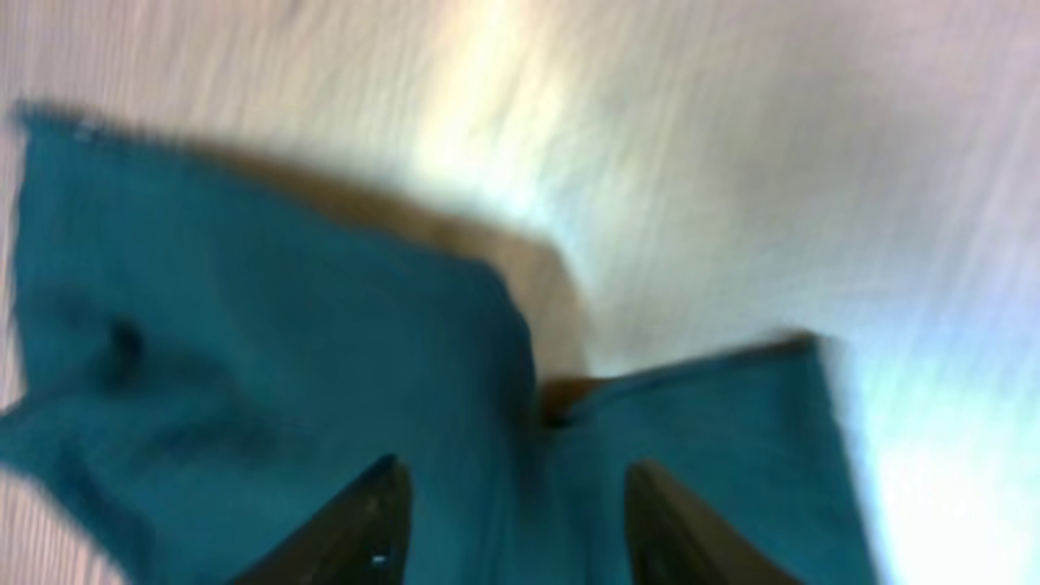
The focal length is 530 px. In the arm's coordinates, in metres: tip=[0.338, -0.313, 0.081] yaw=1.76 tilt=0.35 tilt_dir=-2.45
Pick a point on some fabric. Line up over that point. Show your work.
Fabric: at (265, 346)
Spot straight below the gripper: (560, 364)
Offset right in the image: about -0.107 m
Offset up in the image: about 0.002 m
Image right, in the arm's axes = (cos(yaw), sin(yaw)) = (cos(1.76), sin(1.76)) = (-0.188, 0.982)
Image up, in the arm's axes = (-sin(yaw), cos(yaw)) = (-0.982, -0.188)
Move = offset right * image right + offset up * image up = -0.107 * (-0.188, 0.982) + 0.002 * (-0.982, -0.188) = (0.018, -0.105) m
New position = tip + move = (0.338, -0.313) + (0.018, -0.105) = (0.356, -0.418) m
Distance to move = sqrt(0.018^2 + (-0.105)^2) = 0.107 m
Lined up before moving (within 0.02 m)? 0.107 >= 0.02, so no
